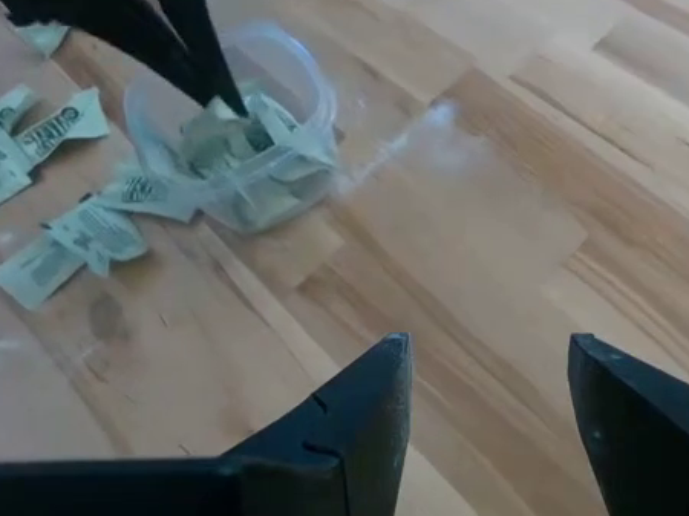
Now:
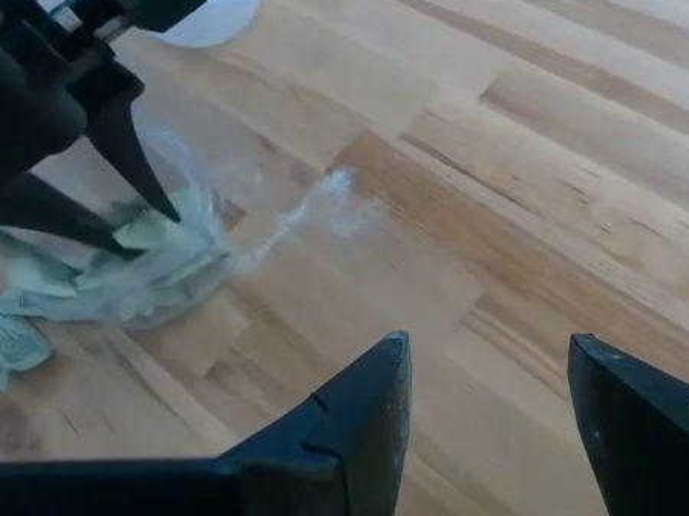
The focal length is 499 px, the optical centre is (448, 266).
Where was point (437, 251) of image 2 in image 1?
[541, 192]
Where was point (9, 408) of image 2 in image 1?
[104, 297]
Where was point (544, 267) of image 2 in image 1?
[653, 219]
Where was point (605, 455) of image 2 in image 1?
on the gripper
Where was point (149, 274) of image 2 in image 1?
[248, 182]
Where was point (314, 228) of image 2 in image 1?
[415, 158]
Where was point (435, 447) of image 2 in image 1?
[528, 384]
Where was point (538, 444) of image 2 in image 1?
hidden
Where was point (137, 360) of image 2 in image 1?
[229, 266]
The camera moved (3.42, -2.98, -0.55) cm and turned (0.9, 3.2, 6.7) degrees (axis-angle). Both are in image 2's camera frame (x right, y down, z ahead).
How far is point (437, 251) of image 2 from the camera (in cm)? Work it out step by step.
In image 1: (541, 192)
Lens distortion: small
With the camera's turn undone = (541, 192) rotated by (-0.9, -3.2, -6.7) degrees = (504, 192)
Parallax in x = 504 - 437 = 67 px
Pixels from centre = 504 - 448 = 56 px
Depth = (focal length * move right - pixels from centre * move ahead) / parallax = (499 * 3.42 - 56 * (-0.55)) / 67 = (1706.58 - (-30.8)) / 67 = 1737.38 / 67 = 25.9 cm
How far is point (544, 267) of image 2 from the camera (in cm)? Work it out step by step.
In image 1: (653, 219)
Lens distortion: small
With the camera's turn undone = (653, 219) rotated by (-0.9, -3.2, -6.7) degrees = (615, 206)
Parallax in x = 615 - 544 = 71 px
Pixels from centre = 615 - 448 = 167 px
Depth = (focal length * move right - pixels from centre * move ahead) / parallax = (499 * 3.42 - 167 * (-0.55)) / 71 = (1706.58 - (-91.85)) / 71 = 1798.43 / 71 = 25.3 cm
